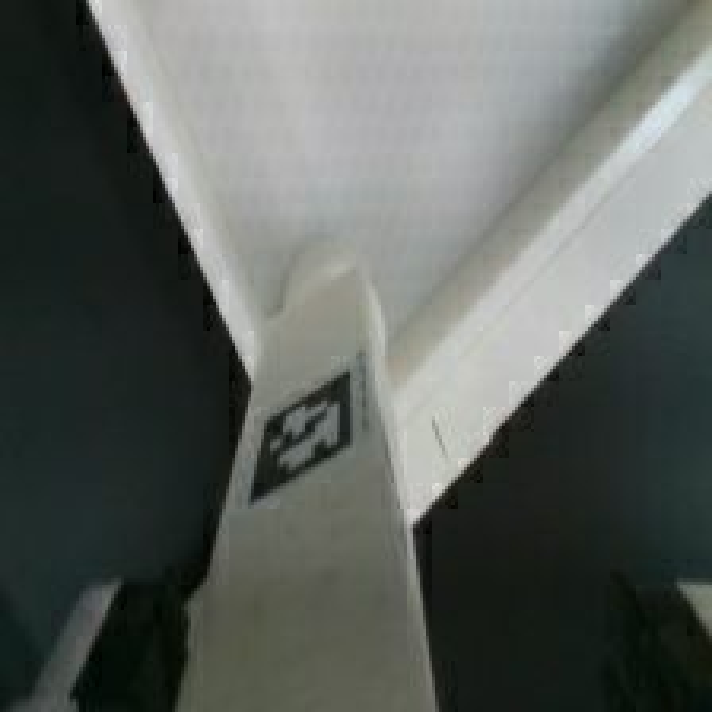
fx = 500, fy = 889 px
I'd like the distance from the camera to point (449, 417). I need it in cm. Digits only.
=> 17.5
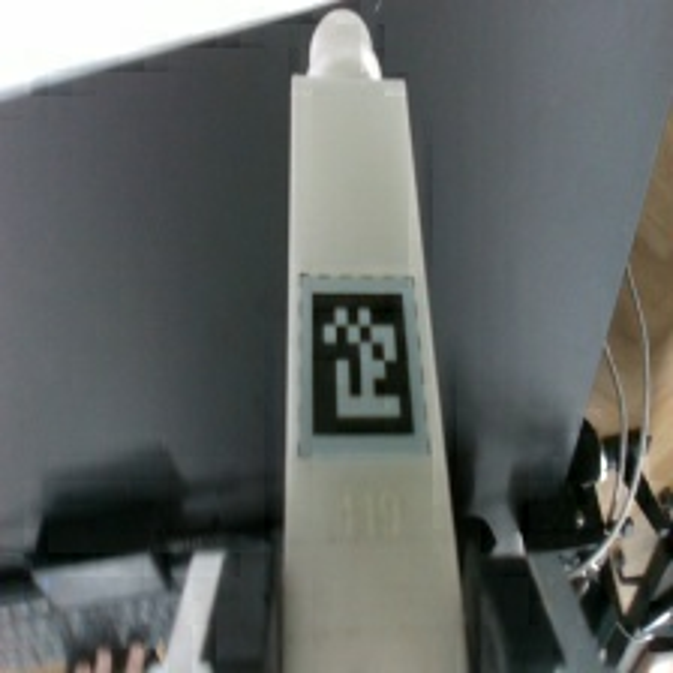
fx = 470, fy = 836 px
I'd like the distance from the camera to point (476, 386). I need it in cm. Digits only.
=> 41.0
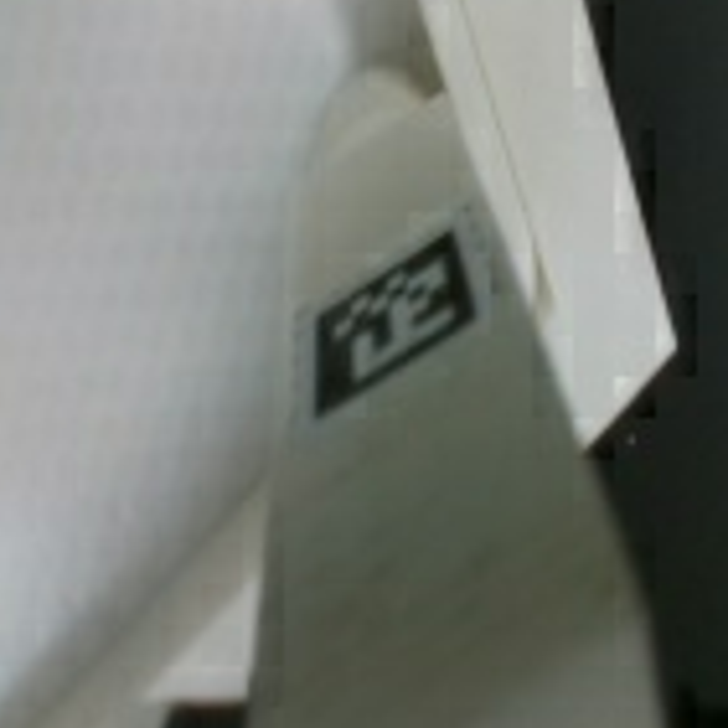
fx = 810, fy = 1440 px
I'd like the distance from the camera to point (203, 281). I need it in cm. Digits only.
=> 19.1
